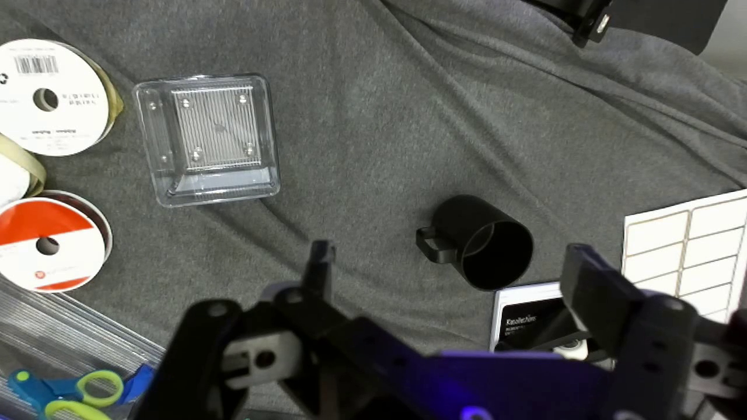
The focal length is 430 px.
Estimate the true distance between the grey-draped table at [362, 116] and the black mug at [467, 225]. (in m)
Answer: Roughly 0.166 m.
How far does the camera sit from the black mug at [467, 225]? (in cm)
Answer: Roughly 46.6 cm.
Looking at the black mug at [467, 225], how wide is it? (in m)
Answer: Roughly 0.084 m.
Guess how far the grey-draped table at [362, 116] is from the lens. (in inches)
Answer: Roughly 18.6 in.
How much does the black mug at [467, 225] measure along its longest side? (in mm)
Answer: Roughly 126 mm.
